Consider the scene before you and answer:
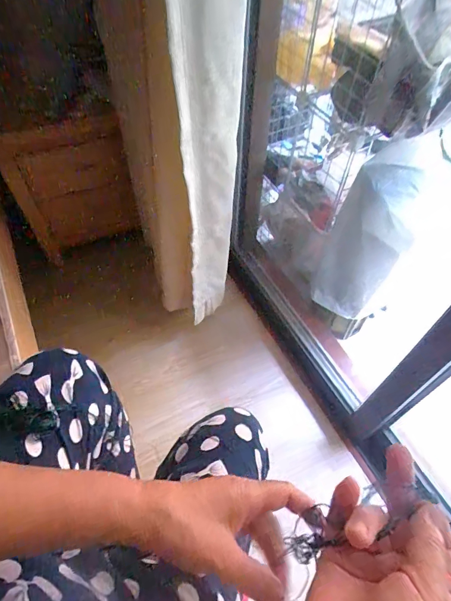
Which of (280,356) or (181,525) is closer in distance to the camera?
(181,525)

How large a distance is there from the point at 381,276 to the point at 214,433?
0.721 metres

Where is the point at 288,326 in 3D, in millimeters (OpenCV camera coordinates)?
(192, 79, 1146)

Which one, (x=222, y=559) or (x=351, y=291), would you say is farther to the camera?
(x=351, y=291)

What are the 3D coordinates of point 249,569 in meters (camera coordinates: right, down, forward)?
(0.016, 0.187, 0.261)

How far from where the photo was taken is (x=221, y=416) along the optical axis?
1.716ft

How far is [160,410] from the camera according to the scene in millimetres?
1036

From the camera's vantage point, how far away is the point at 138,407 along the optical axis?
1.034 m

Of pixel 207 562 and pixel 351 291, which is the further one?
pixel 351 291

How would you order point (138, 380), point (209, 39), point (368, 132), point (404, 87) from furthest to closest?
point (138, 380)
point (368, 132)
point (404, 87)
point (209, 39)

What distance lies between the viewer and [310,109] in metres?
1.293

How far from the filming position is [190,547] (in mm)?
258

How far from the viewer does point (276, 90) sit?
118.6cm

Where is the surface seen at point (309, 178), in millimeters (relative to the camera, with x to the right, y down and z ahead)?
(262, -382, 1178)

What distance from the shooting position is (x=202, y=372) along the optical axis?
111.1 centimetres

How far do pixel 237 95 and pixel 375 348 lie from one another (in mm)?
1022

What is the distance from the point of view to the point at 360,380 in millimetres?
1385

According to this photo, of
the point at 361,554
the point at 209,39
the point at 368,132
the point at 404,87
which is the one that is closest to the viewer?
the point at 361,554

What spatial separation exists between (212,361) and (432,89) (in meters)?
0.829

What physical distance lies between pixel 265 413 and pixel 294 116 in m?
0.997

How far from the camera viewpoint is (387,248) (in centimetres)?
96.1

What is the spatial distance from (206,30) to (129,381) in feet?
2.782

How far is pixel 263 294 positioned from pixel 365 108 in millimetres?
568
